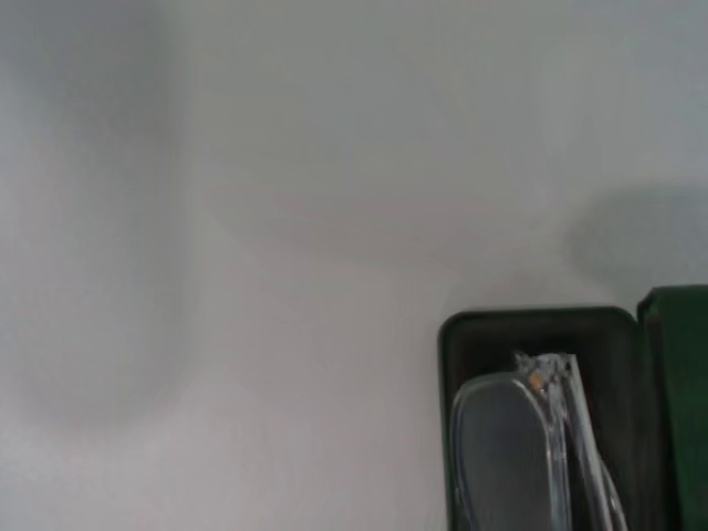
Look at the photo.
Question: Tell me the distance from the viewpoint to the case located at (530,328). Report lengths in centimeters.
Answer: 22.7 centimeters

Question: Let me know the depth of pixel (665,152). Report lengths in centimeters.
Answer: 24.3 centimeters

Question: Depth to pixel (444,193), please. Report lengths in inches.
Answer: 9.9 inches

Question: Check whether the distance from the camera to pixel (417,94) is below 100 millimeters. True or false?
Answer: false

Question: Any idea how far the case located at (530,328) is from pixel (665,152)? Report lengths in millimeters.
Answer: 83 millimeters

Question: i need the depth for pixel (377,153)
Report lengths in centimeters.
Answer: 25.4 centimeters

